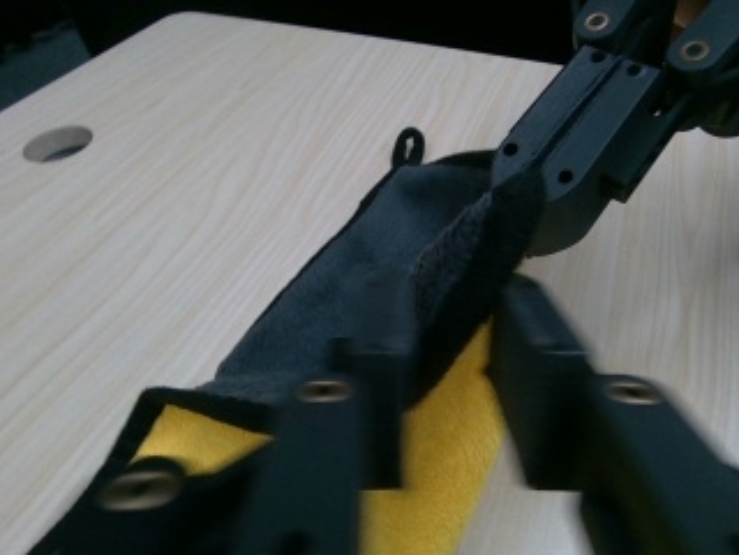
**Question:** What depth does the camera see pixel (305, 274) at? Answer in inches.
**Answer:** 11.0 inches.

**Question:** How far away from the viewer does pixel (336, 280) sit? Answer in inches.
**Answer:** 10.7 inches.

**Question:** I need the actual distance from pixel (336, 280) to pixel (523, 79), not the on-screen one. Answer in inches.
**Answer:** 10.8 inches.

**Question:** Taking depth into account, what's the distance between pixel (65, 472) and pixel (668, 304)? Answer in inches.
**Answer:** 11.8 inches.

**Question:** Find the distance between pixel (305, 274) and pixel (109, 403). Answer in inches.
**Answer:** 4.4 inches.

